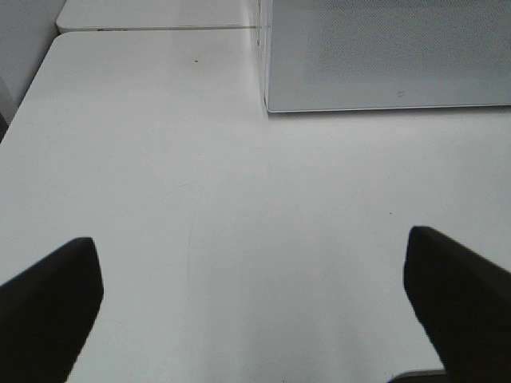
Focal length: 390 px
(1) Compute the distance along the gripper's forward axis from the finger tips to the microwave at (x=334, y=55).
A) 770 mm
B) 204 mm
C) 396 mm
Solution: C) 396 mm
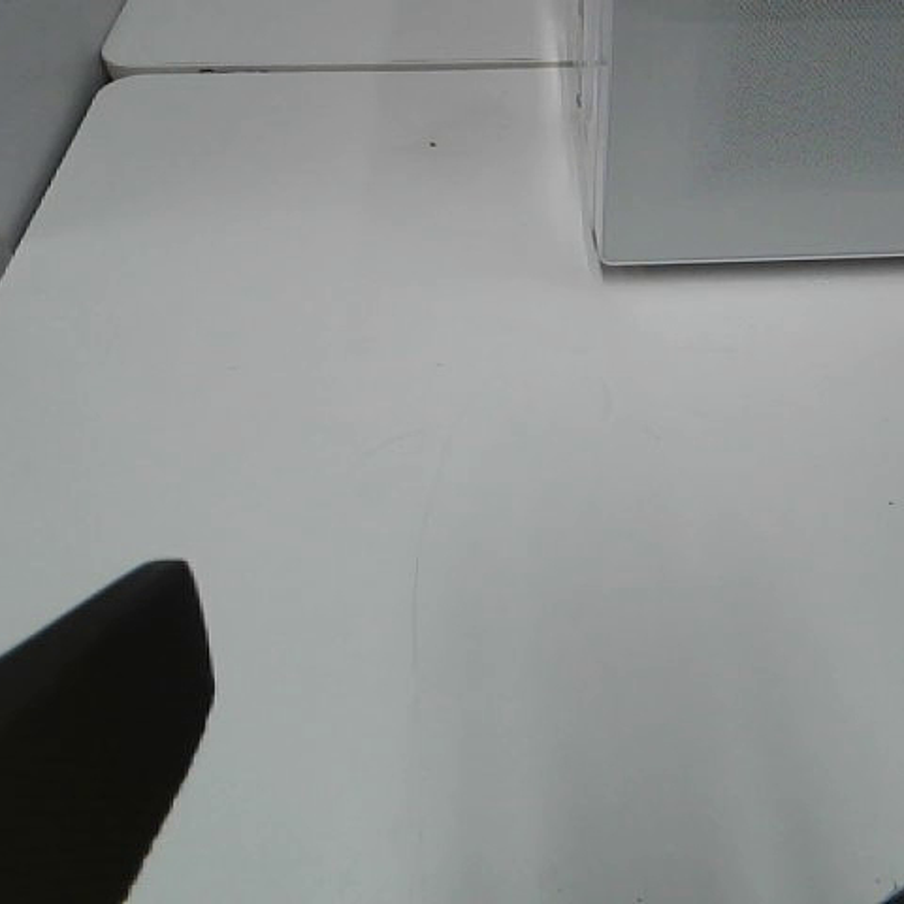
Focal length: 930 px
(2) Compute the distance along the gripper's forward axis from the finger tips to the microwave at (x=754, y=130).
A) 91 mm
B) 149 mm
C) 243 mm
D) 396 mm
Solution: D) 396 mm
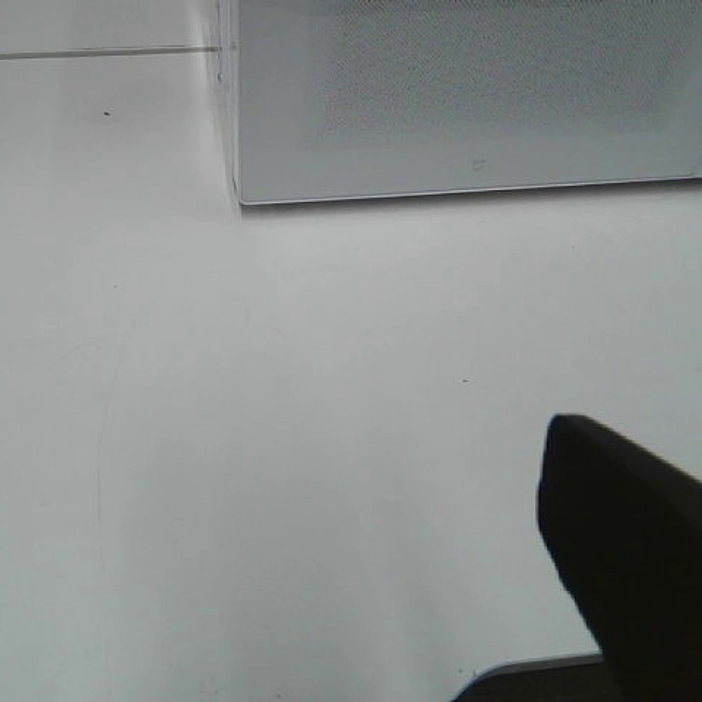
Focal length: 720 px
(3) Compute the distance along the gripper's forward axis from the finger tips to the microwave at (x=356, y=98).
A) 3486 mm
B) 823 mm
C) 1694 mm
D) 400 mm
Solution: D) 400 mm
